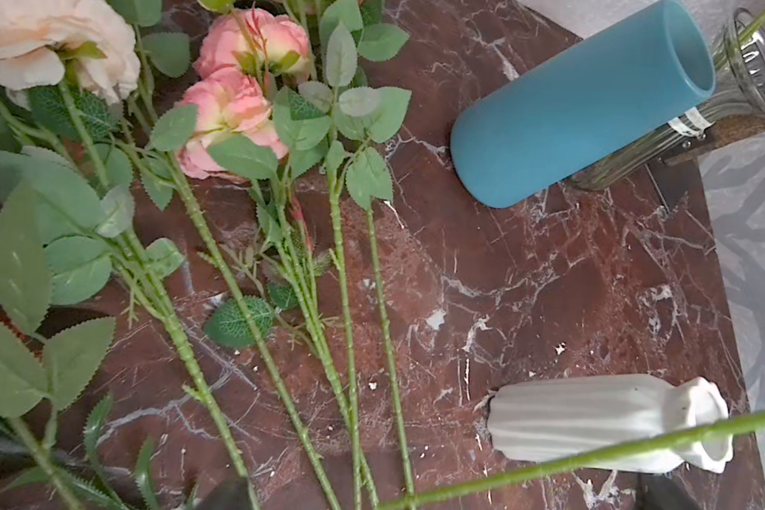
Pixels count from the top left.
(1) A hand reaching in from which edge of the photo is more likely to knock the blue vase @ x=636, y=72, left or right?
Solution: right
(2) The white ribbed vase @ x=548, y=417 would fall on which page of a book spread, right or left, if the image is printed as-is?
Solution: right
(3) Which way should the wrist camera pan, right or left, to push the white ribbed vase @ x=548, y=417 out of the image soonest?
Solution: left
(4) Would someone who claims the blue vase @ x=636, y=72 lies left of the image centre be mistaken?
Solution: yes
